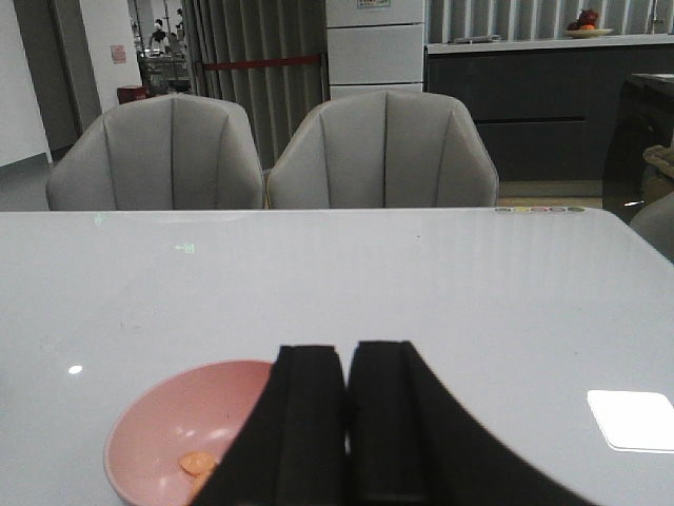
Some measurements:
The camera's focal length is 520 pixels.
The offset in depth of the point at (133, 178) relative to the point at (478, 245) is 49.7 cm.
